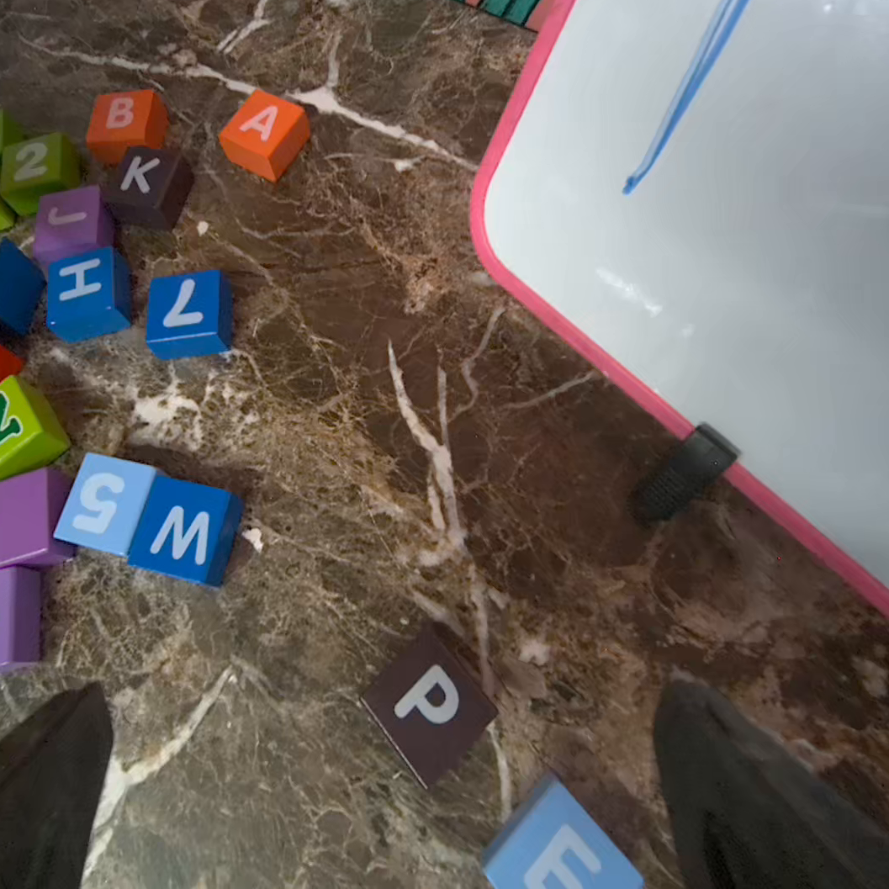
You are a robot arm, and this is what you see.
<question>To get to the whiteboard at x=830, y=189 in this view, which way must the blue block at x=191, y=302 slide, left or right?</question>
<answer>right</answer>
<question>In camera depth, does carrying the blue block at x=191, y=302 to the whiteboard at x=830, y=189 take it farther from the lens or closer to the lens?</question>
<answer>closer</answer>
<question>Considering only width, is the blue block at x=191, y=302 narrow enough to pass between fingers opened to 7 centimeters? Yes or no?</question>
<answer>yes</answer>
